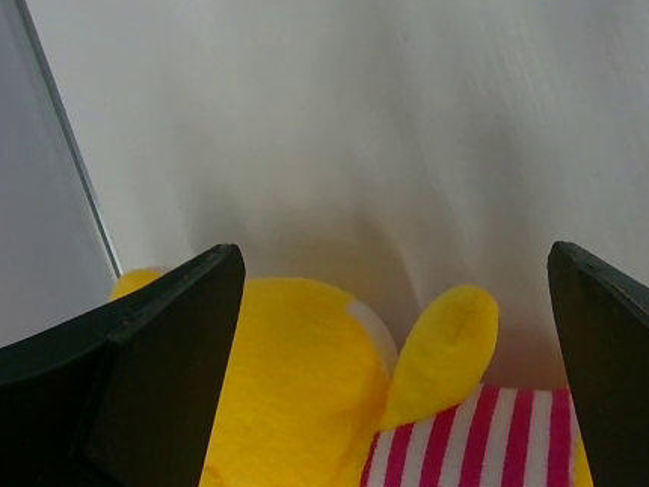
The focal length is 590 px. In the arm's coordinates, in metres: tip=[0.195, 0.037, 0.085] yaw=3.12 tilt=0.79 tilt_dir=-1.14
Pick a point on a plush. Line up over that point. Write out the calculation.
Plush: at (356, 439)
Spot straight below the gripper: (477, 202)
Offset right in the image ≈ -0.018 m
Offset up in the image ≈ -0.062 m
Image right, in the arm's axes = (cos(yaw), sin(yaw)) = (cos(3.12), sin(3.12)) = (-1.000, 0.022)
Image up, in the arm's axes = (-sin(yaw), cos(yaw)) = (-0.022, -1.000)
Move = offset right × image right + offset up × image up = -0.018 × (-1.000, 0.022) + (-0.062) × (-0.022, -1.000) = (0.019, 0.062) m
Goal = tip + move = (0.195, 0.037) + (0.019, 0.062) = (0.214, 0.099) m
Distance to move = √(0.019² + 0.062²) = 0.065 m
Lined up to begin with (within 0.02 m)? 0.065 ≥ 0.02, so no
